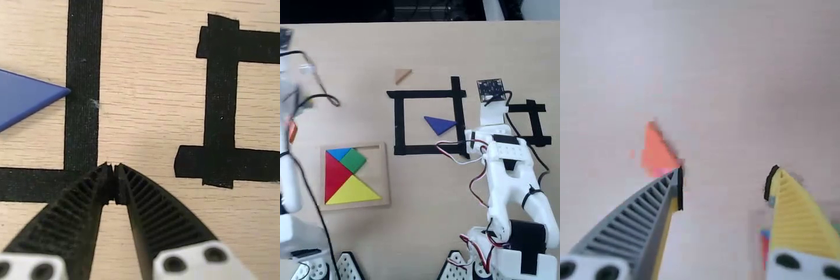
Taking depth into account, the surface at (185, 64) and the black tape square @ (83, 70) are 58mm apart.
The image puts the surface at (80, 115) at a depth of 147mm.
Measured from the camera, the blue triangle @ (4, 95) is 135mm away.
As the crow flies, the surface at (266, 12) to the blue triangle @ (4, 95) is 154mm.
The range from the camera to the black tape square @ (83, 70) is 147mm.
Seen from the camera, the surface at (196, 9) lies at a depth of 153mm.
Along the camera's viewing axis, the surface at (185, 64) is 153mm out.
The real-world distance between the surface at (187, 165) and the surface at (196, 9) is approximately 90mm.
